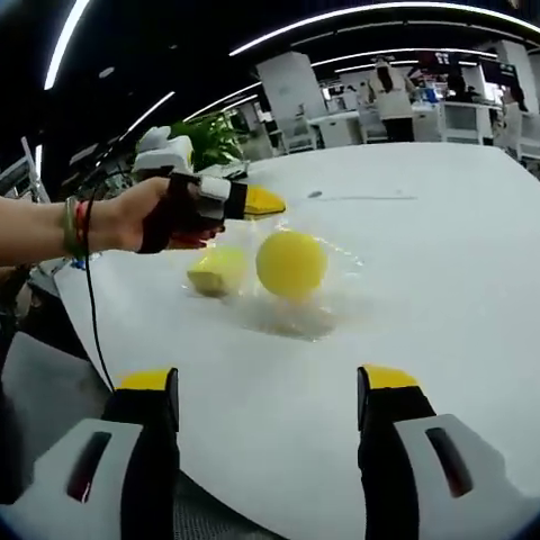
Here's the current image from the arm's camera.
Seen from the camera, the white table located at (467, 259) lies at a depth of 24.9 centimetres.
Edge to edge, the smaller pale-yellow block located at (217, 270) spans 10.4 centimetres.
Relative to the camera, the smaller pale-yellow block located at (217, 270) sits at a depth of 36.8 centimetres.
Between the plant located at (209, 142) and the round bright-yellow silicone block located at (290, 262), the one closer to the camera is the round bright-yellow silicone block.
